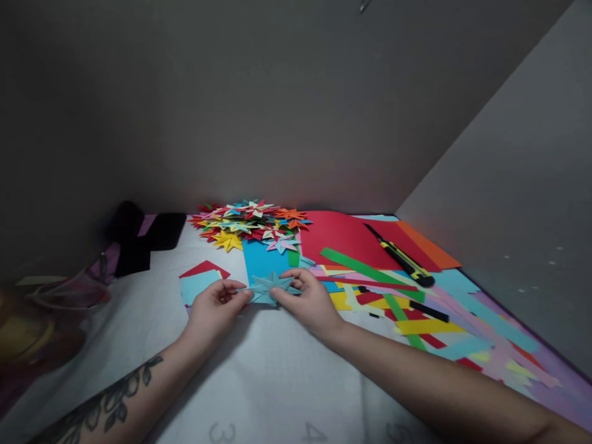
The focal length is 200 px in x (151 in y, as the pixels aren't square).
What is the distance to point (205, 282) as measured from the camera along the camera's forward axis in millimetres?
350

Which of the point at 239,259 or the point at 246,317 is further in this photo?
the point at 239,259

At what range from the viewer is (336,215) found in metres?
0.591

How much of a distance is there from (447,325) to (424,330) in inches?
1.89

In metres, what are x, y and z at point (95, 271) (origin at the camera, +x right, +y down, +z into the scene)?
(-0.397, 0.133, 0.322)

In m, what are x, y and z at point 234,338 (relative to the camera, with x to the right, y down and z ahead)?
(-0.093, 0.234, 0.284)

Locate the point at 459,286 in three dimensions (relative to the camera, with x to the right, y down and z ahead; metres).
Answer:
(0.320, 0.173, 0.466)

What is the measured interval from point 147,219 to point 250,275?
0.371 m

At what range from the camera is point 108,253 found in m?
0.365

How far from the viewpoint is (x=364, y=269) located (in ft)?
1.457

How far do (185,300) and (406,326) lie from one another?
375 millimetres

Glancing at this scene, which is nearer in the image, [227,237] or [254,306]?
[254,306]

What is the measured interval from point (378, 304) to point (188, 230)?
1.524 ft

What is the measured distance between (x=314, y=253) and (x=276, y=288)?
0.176m

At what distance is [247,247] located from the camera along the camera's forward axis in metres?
0.447

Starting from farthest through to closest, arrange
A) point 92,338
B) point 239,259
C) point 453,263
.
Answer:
point 453,263 → point 239,259 → point 92,338

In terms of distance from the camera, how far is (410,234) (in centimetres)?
59.7

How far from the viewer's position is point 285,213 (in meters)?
0.529

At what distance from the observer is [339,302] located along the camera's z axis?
373mm

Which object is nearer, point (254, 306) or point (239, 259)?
point (254, 306)

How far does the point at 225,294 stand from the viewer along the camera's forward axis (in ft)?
1.006

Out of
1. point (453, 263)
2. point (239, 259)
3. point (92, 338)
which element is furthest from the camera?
point (453, 263)

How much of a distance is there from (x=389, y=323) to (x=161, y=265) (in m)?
0.440
